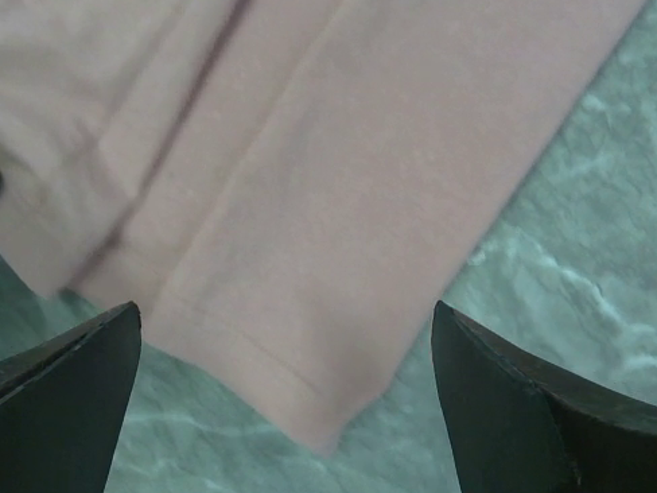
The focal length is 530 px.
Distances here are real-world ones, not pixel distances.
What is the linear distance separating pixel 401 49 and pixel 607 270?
0.137m

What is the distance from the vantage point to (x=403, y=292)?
0.821ft

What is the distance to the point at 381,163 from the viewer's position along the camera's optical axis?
0.799 ft

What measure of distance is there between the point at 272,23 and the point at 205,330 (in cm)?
14.7

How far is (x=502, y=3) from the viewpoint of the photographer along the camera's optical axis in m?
0.234

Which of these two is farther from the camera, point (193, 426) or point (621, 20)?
point (193, 426)

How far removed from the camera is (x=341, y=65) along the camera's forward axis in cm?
23.9

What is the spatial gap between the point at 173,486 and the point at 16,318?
11.7cm

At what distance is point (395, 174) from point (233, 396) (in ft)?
0.436

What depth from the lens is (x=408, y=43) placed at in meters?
0.237

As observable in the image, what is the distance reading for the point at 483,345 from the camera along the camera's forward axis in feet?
0.363

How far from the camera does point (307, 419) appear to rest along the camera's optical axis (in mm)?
259

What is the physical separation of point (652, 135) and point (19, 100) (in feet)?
0.955

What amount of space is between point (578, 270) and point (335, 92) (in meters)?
0.137

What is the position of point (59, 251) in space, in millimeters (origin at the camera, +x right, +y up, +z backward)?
(-132, -2, -253)

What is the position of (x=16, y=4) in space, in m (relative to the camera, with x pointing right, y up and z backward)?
(-0.146, 0.114, -0.240)

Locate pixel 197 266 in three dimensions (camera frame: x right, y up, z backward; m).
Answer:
(-0.063, -0.009, -0.251)

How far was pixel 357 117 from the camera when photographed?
241 mm

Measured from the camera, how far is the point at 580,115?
0.783 ft
